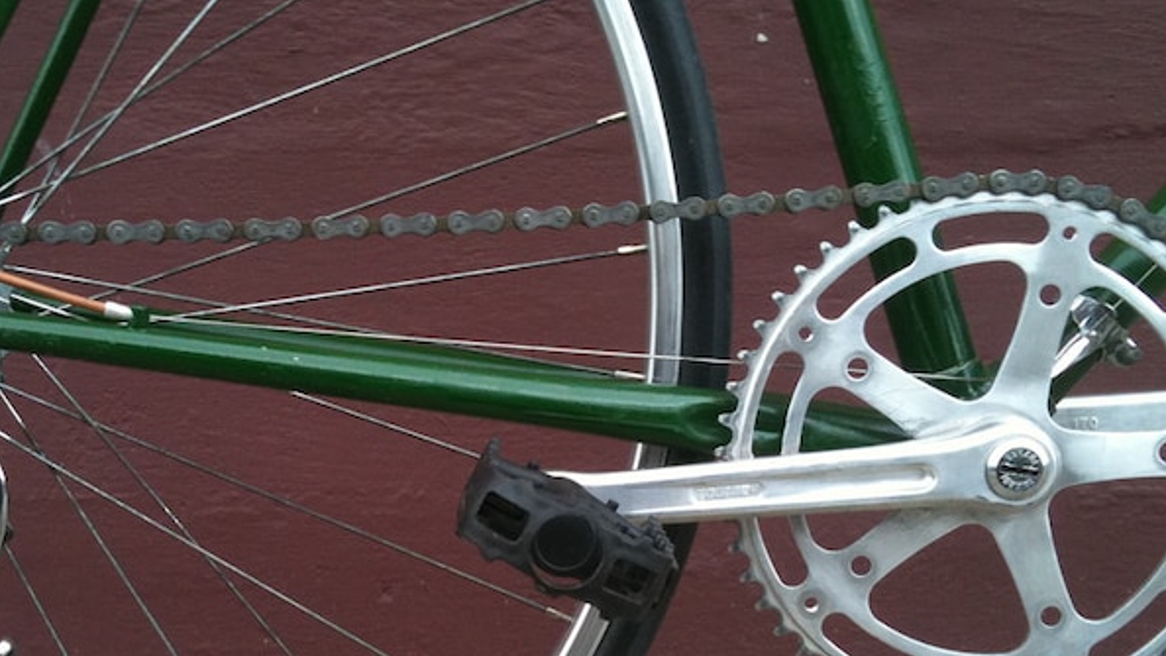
Question: What's the depth to the pedal at (566,539) (mm)?
Answer: About 720mm.

Question: how about the small chainring at (1108,470), is it farther than 1500mm from the camera
Answer: No.

Question: please estimate depth for the spot at (674,358)
Measure in mm.
Answer: About 758mm.

